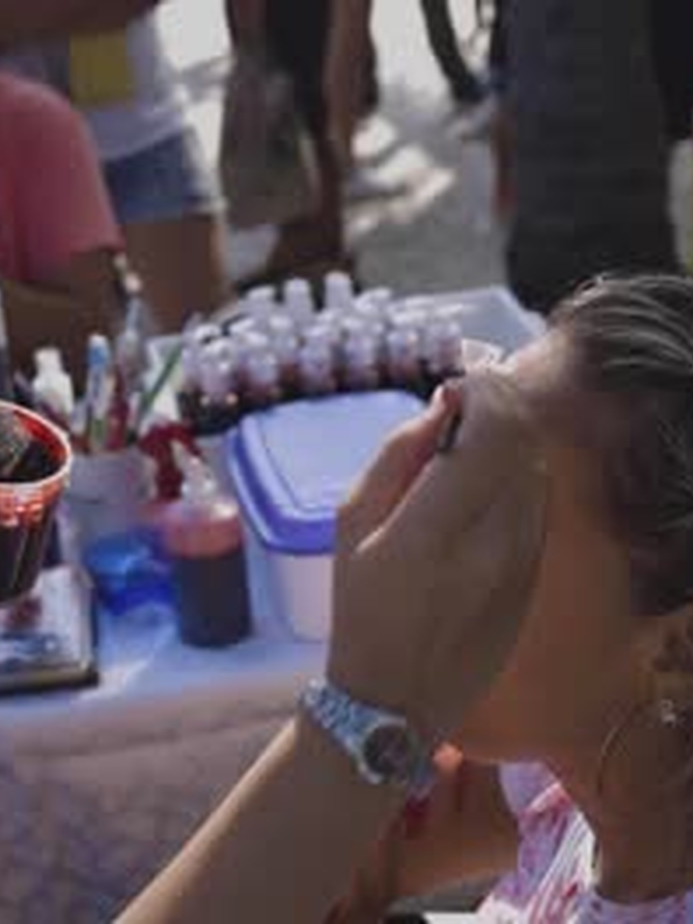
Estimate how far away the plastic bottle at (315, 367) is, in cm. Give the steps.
Opposite edges: (314, 338), (319, 395)
Physical size: about 6.8 cm
Size in pixels = sqrt((319 - 314)^2 + (395 - 338)^2) = 57 px
Focal length: about 1590 px
Depth = focal length * physical size / size in pixels = 1590 * 6.8 / 57 = 189.7 cm
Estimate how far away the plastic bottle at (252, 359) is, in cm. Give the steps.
Opposite edges: (249, 330), (264, 395)
Physical size: about 8.1 cm
Size in pixels = sqrt((264 - 249)^2 + (395 - 330)^2) = 67 px
Depth = focal length * physical size / size in pixels = 1590 * 8.1 / 67 = 192.2 cm
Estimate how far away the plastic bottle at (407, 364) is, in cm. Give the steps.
Opposite edges: (403, 324), (420, 395)
Physical size: about 8.9 cm
Size in pixels = sqrt((420 - 403)^2 + (395 - 324)^2) = 73 px
Depth = focal length * physical size / size in pixels = 1590 * 8.9 / 73 = 193.8 cm
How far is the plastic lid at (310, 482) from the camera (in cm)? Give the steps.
Opposite edges: (239, 421), (410, 421)
Physical size: about 18.9 cm
Size in pixels = 410 - 239 = 171 px
Depth = focal length * physical size / size in pixels = 1590 * 18.9 / 171 = 175.7 cm
